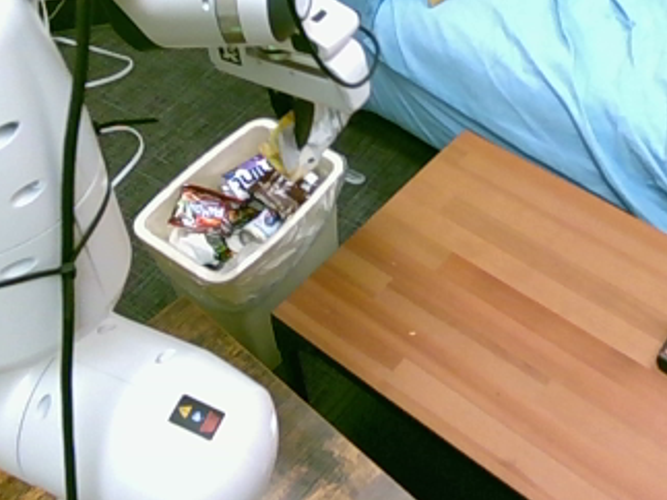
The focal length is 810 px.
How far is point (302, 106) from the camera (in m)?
0.96
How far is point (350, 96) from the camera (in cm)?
88.1
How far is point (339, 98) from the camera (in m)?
0.89
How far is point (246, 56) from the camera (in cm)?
92.6
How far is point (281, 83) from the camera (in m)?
0.93
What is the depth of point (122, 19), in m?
0.72
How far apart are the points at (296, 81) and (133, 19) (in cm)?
22.6
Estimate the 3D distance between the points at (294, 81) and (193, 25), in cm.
19.5
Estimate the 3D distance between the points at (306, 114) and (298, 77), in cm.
8.3
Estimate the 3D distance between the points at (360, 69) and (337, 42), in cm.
5.1
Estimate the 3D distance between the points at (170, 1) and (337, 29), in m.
0.19
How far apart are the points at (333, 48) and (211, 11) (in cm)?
15.7
